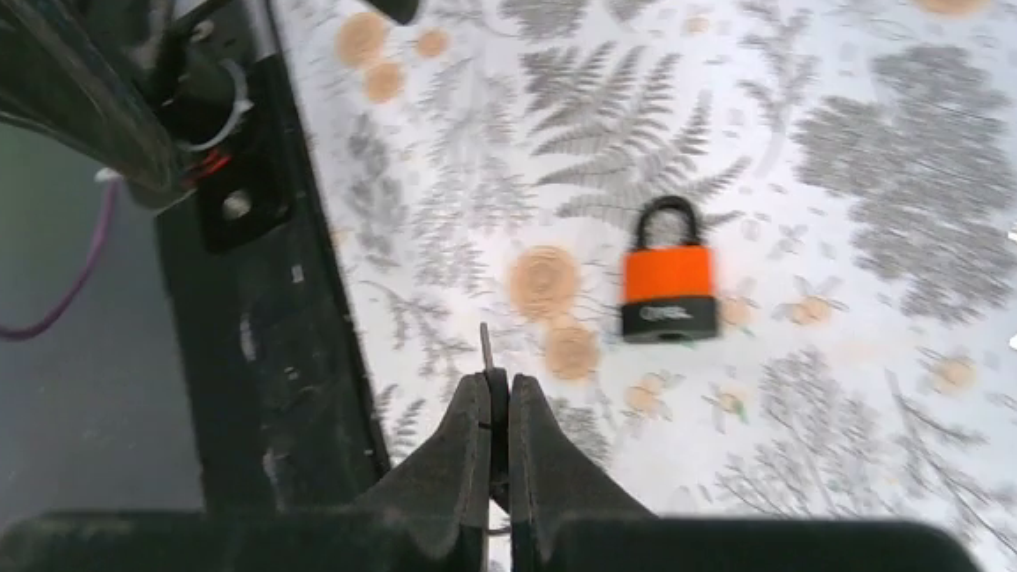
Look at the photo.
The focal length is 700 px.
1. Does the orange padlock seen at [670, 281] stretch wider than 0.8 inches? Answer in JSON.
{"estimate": true}
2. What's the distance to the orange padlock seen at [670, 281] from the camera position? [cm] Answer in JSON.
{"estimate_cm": 32.1}
